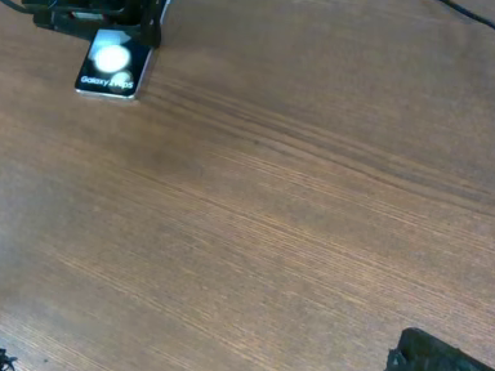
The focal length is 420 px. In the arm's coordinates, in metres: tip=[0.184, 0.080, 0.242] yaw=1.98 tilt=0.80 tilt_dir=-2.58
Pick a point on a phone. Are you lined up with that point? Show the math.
Phone: pixel (115, 66)
Going straight down, the gripper lands at: (251, 351)
Error right in the image ≈ -0.130 m
Error up in the image ≈ 0.278 m
Image right, in the arm's axes = (cos(yaw), sin(yaw)) = (cos(1.98), sin(1.98)) = (-0.398, 0.917)
Image up, in the arm's axes = (-sin(yaw), cos(yaw)) = (-0.917, -0.398)
Move = error right * image right + error up * image up = -0.130 * (-0.398, 0.917) + 0.278 * (-0.917, -0.398) = (-0.203, -0.230) m
Target = tip + move = (0.184, 0.080) + (-0.203, -0.230) = (-0.019, -0.150) m
Distance to move = sqrt((-0.203)^2 + (-0.230)^2) = 0.307 m
Lined up (within 0.02 m)? 0.307 >= 0.02, so no
